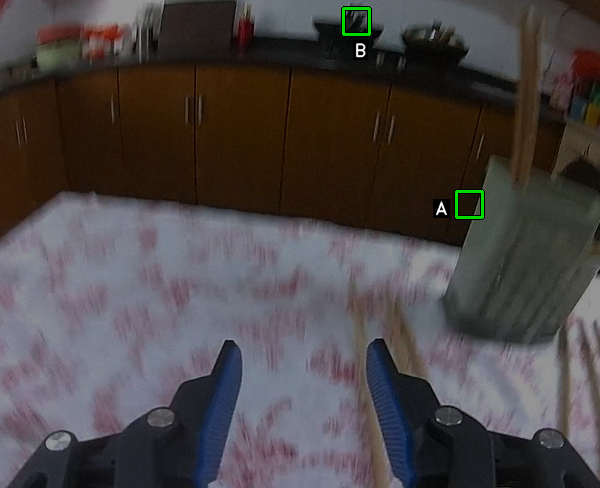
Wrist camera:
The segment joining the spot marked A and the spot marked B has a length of 90.1 cm.
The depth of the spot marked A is 143.1 cm.
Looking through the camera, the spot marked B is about 119.6 cm away.
